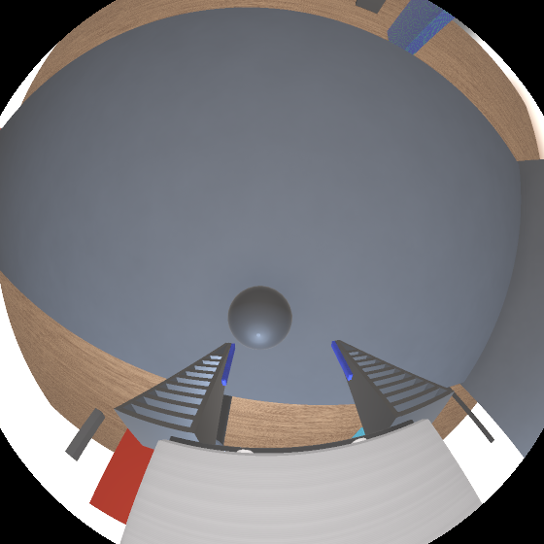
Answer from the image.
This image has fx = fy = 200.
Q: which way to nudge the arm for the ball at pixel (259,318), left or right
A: Left
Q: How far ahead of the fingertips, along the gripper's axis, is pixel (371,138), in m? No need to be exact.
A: About 0.08 m
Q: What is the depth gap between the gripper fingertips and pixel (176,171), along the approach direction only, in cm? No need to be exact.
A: About 8 cm
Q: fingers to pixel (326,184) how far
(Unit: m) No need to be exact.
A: About 0.15 m
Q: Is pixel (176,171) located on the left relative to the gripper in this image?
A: Yes
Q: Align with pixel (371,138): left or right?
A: Right
